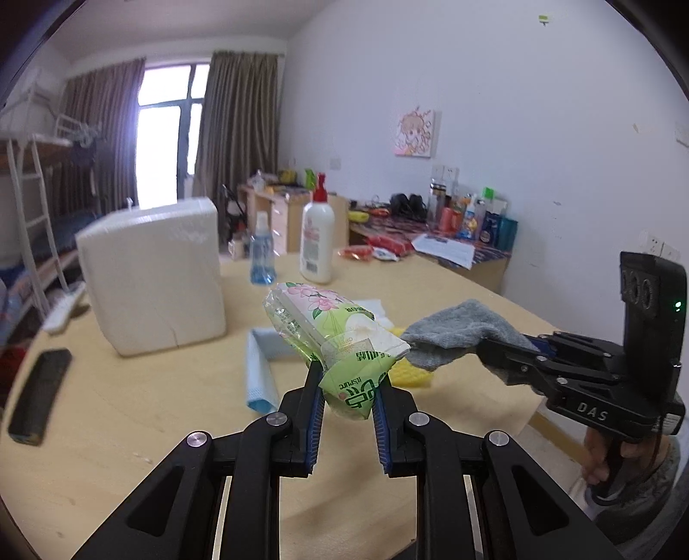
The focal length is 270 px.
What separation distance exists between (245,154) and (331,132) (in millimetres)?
1554

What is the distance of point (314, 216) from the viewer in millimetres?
427

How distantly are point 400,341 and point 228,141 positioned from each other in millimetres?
3627

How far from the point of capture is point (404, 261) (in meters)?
0.648

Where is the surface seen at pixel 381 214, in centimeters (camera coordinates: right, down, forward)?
(17.3, -41.8, 124.7)

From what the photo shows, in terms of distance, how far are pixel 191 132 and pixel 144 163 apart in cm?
73.8

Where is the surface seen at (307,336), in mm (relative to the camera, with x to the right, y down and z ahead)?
(-18, 17, 118)

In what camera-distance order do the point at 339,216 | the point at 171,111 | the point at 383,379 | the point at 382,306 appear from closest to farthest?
the point at 383,379, the point at 382,306, the point at 339,216, the point at 171,111

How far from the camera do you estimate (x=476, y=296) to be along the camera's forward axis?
50.6 centimetres

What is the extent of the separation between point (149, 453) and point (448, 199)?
51.24 inches

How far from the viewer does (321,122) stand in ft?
6.763

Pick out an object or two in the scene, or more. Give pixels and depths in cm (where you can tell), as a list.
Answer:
- black phone (41, 396)
- white lotion bottle (318, 241): 43.9 cm
- round wooden table (129, 414)
- big white foam block (155, 272): 22.4 cm
- blue bottle (262, 254): 43.5 cm
- green floral tissue pack (332, 332): 11.1 cm

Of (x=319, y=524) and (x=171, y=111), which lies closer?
(x=319, y=524)

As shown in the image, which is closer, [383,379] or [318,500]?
[383,379]

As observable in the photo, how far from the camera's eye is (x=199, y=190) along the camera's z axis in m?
2.810

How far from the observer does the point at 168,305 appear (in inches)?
9.73

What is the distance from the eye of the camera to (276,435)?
7.1cm

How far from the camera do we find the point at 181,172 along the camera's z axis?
8.762 ft
